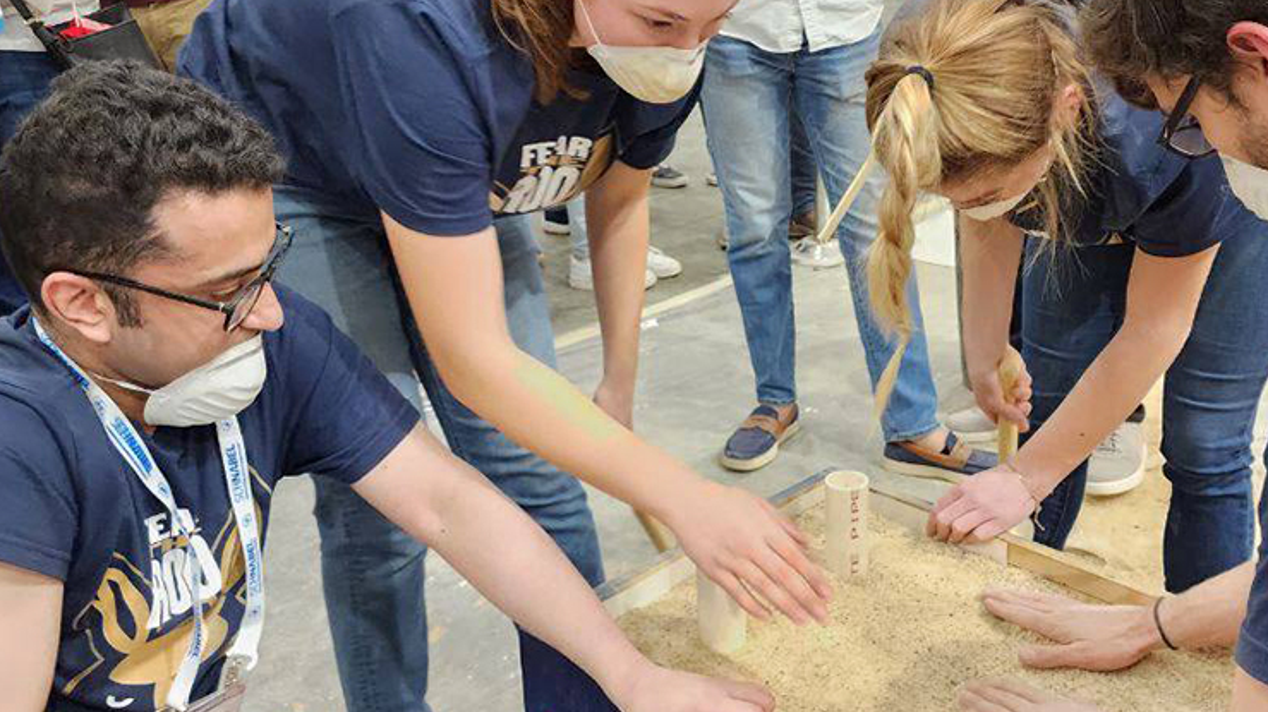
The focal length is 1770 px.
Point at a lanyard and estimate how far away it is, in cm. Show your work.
Location: (179, 520)
Opposite edges: (35, 319), (253, 664)
Span in the image = sqrt((253 - 35)^2 + (664 - 319)^2) = 408 px
True span ≈ 30.6 cm
Depth = focal length * true span / span in the image = 1770 * 30.6 / 408 = 132.8 cm
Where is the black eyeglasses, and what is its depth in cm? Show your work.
Location: (220, 307)
Opposite edges: (74, 275), (271, 278)
Span in the image = sqrt((271 - 74)^2 + (278 - 275)^2) = 197 px
True span ≈ 14.2 cm
Depth = focal length * true span / span in the image = 1770 * 14.2 / 197 = 127.6 cm
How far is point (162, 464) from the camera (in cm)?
128.4
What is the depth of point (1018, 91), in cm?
139.2
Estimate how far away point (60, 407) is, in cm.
121.4
